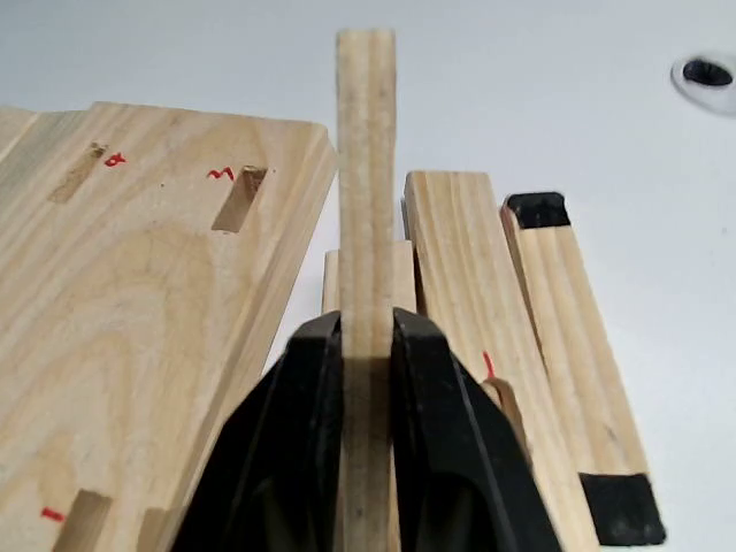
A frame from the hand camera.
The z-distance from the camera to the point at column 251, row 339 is 5.2 in.
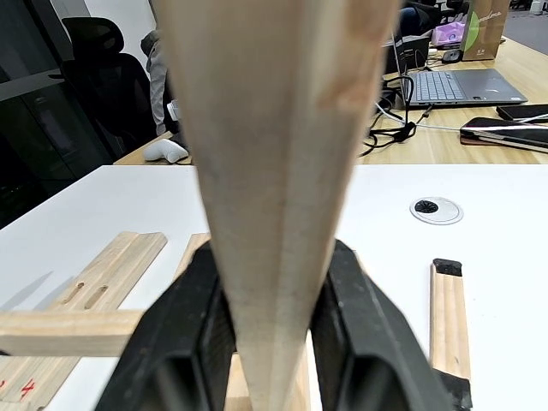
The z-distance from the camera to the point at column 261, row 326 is 2.7 in.
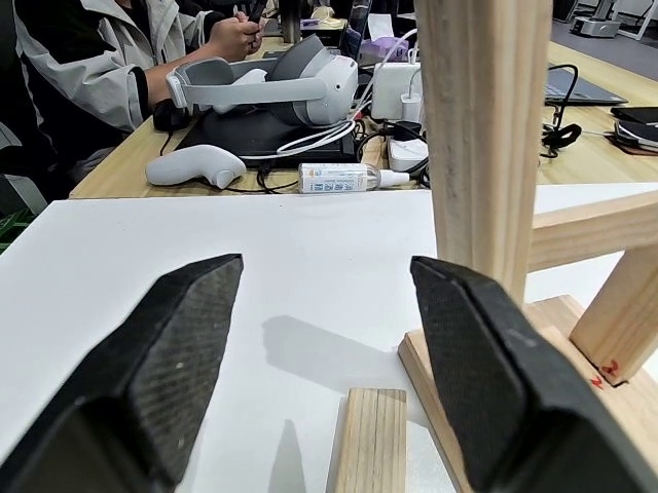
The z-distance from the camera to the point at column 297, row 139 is 17.9 in.
